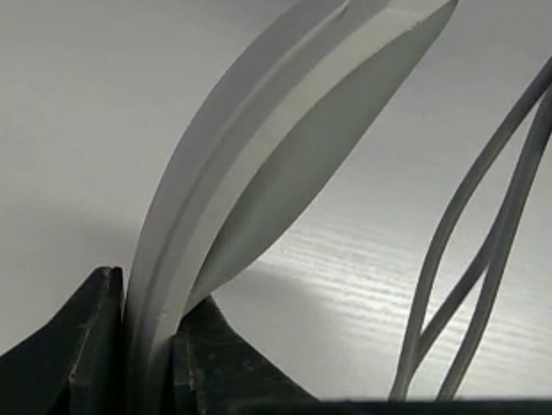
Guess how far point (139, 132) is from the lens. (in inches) 15.4 in
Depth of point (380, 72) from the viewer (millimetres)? 120 mm
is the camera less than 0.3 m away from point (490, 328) nope
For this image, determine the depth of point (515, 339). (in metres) 0.415 m
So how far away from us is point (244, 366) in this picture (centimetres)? 9.3 cm
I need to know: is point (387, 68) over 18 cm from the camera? nope
